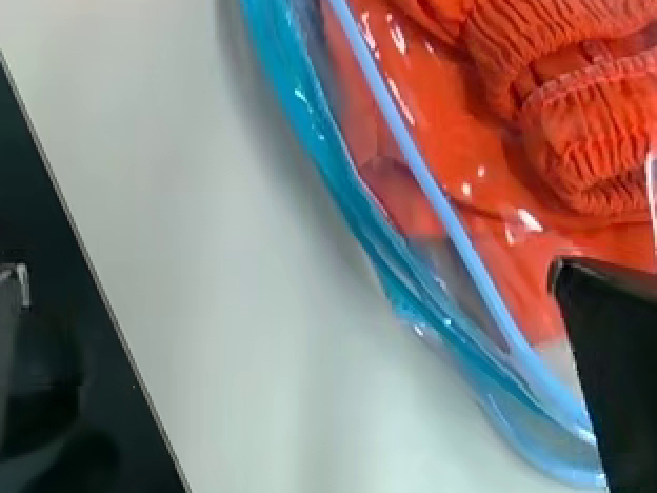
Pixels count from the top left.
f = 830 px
Input: How far away does point (30, 1) sit from the point where this was shot, in centimetres? Roughly is fine.
Output: 25 cm
Input: Kindly provide the distance between point (30, 1) and point (639, 314). Use centimetres. Roughly is fine.
Output: 22 cm
Input: How far is point (611, 390) located from point (344, 289), in centimetres? Roughly is fine.
Output: 14 cm
Input: Range to point (424, 468), in centimetres? Roughly is fine.
Output: 22 cm
Input: What is the distance between the camera and point (344, 289), in centimetres? Roughly is fine.
Output: 23 cm
Input: Which is at a greater distance from the camera, point (611, 390) or point (367, 213)?
Output: point (367, 213)
